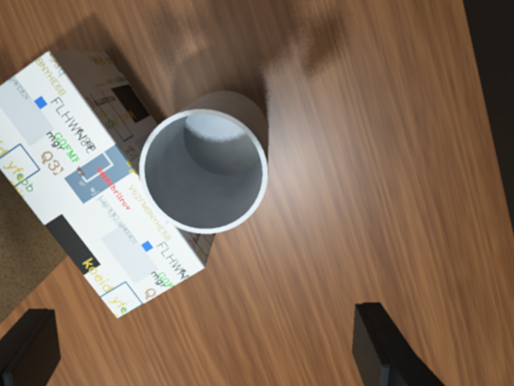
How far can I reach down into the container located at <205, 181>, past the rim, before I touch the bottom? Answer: ~11.6 centimeters
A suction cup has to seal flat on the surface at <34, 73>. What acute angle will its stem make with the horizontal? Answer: ~90°
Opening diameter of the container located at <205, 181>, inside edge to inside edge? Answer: ~6.8 centimeters
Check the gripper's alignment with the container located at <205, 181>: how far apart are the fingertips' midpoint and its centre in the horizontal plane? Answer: ~2.4 centimeters
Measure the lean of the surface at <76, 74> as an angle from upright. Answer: ~0°
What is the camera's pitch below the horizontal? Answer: ~72°
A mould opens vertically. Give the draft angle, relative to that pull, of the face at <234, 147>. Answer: ~90°
